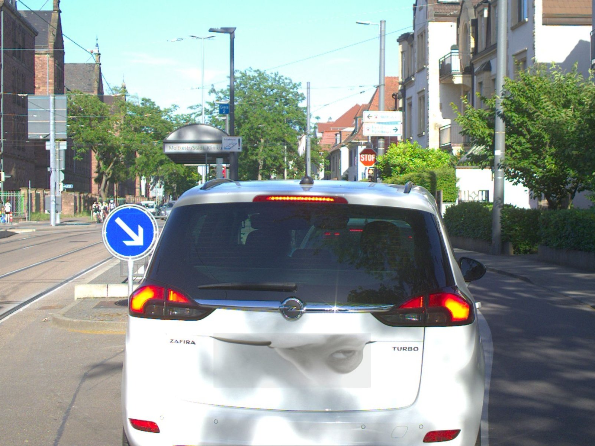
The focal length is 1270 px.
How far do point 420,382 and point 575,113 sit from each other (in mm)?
25618

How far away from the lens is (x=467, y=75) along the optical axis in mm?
63638

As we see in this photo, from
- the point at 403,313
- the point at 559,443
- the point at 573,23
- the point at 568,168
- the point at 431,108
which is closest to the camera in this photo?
the point at 403,313

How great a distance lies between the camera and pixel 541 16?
5051cm

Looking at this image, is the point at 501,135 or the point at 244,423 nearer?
the point at 244,423

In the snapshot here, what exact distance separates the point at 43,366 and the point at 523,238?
79.1 ft

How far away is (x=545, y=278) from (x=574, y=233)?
3.88m

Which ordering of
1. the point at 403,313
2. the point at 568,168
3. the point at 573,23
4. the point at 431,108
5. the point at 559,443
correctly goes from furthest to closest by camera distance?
the point at 431,108, the point at 573,23, the point at 568,168, the point at 559,443, the point at 403,313

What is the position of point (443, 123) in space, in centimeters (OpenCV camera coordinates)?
(764, -516, 6692)

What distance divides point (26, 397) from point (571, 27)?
140 ft

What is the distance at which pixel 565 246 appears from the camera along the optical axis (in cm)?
2962

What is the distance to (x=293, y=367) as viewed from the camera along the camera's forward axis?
5907 millimetres

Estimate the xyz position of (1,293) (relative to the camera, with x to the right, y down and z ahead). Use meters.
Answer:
(-4.85, 1.14, 20.87)

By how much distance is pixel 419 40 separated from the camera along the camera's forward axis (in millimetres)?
75000

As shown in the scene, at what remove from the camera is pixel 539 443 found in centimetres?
837

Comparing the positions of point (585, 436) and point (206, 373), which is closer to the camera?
point (206, 373)

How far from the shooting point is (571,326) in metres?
16.2

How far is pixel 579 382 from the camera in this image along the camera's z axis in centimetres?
1137

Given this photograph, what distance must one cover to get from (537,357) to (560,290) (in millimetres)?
10209

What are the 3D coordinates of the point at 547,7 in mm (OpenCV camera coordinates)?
(9730, -8302, 49562)

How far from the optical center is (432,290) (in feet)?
19.0

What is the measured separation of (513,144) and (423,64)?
131 ft

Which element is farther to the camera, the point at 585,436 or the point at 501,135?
the point at 501,135
